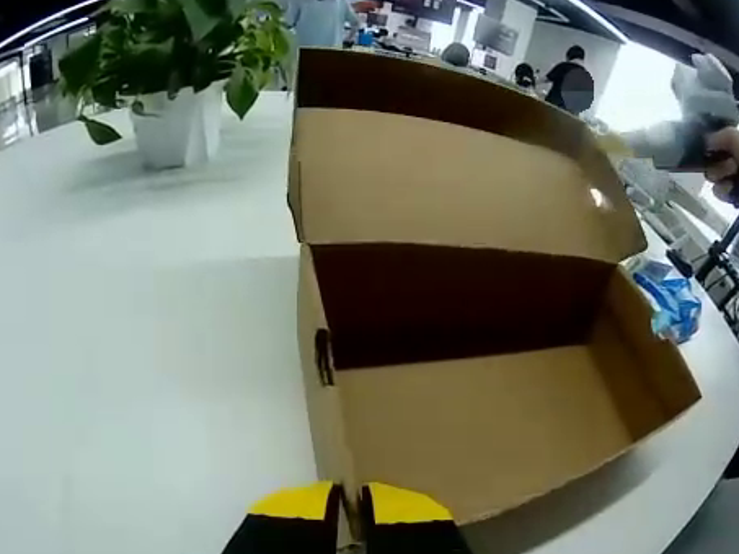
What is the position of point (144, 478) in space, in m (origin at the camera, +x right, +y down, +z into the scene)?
(-0.136, 0.117, 0.147)

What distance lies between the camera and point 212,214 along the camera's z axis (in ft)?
1.17

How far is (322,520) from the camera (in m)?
0.07

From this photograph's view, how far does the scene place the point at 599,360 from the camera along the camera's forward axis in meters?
0.28

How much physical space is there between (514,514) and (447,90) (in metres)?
0.33

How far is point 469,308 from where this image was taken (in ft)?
0.79

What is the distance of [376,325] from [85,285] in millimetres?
278

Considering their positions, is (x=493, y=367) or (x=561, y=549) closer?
(x=561, y=549)

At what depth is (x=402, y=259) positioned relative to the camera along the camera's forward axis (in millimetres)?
202

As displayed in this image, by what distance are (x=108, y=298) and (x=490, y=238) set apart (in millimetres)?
325

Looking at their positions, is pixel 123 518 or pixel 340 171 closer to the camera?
pixel 123 518

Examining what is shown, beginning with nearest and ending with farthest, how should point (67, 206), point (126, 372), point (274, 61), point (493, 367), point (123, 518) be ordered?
point (123, 518) < point (126, 372) < point (493, 367) < point (67, 206) < point (274, 61)

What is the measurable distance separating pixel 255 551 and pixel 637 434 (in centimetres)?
32.9

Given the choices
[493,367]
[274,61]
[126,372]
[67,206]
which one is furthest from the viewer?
[274,61]

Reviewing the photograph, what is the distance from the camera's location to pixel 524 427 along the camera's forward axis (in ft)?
0.71

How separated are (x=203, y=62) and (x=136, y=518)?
1.517 ft

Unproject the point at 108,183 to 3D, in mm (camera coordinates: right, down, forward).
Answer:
(-385, -158, 395)

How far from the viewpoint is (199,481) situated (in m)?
0.16

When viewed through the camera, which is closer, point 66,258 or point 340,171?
point 340,171

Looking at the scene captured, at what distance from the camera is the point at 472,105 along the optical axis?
27.2 centimetres

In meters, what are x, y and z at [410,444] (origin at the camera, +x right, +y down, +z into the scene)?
(0.027, 0.104, 0.198)

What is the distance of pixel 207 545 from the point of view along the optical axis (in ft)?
0.42
